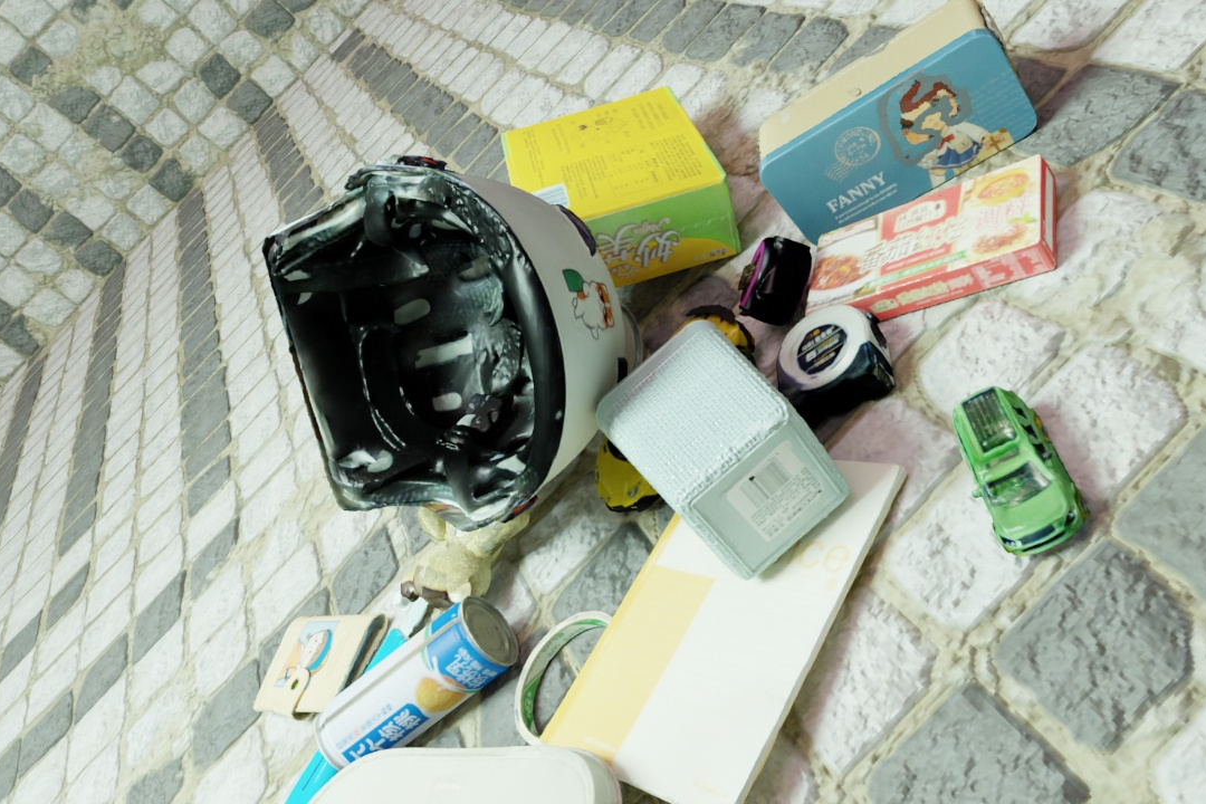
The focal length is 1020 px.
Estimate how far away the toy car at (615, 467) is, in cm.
68.3
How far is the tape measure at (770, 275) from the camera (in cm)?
67.8
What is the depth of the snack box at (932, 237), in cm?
62.8
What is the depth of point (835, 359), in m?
0.599
